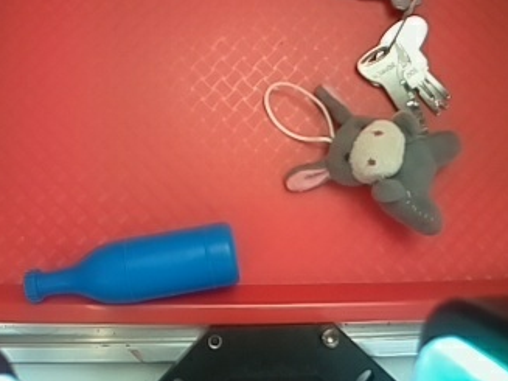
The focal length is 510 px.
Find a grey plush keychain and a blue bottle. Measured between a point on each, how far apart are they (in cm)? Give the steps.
Grey plush keychain: at (382, 156), depth: about 25.8 cm
Blue bottle: at (139, 263), depth: about 25.1 cm
Difference across the image: about 13.2 cm
Depth difference = 25.8 - 25.1 = 0.7 cm
Total distance = sqrt(difference across the image^2 + depth difference^2) = sqrt(13.2^2 + 0.7^2) = 13.2 cm
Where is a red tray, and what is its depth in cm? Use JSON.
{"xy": [115, 131], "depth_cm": 28.1}
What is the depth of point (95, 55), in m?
0.28
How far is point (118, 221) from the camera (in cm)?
27.8
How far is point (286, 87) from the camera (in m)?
0.28
